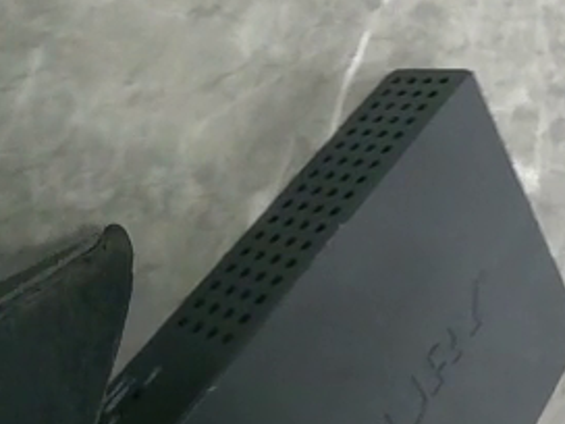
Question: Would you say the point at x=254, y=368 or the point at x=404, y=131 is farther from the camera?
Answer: point at x=404, y=131

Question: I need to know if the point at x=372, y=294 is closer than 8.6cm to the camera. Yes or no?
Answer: No.

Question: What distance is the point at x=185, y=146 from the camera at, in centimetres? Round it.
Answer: 17

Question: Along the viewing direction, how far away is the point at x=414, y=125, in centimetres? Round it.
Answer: 18

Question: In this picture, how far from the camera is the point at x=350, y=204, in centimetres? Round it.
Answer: 17

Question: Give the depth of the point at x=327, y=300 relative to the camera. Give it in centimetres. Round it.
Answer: 17

